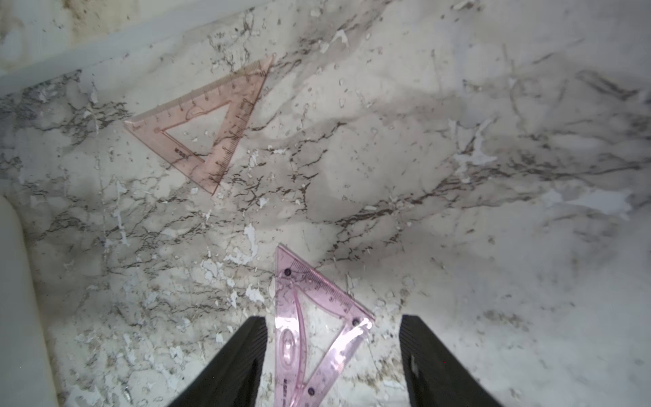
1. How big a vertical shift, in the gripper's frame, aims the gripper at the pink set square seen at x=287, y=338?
Moving 43 mm down aligns it.
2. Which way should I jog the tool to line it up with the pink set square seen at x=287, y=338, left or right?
Hmm, left.
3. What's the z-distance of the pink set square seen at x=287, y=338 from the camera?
Approximately 138 mm.
